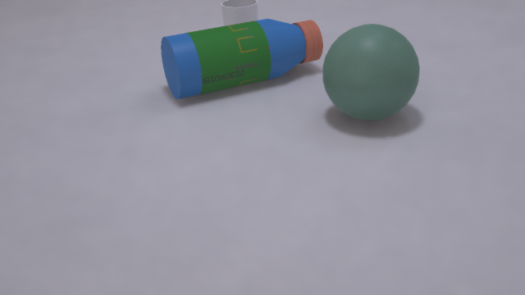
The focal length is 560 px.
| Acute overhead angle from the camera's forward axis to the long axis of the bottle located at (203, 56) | 67° |
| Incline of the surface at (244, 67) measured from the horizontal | 85° |
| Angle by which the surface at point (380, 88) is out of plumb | 1° |
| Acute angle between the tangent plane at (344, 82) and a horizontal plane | 84° |
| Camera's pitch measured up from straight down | 62° |
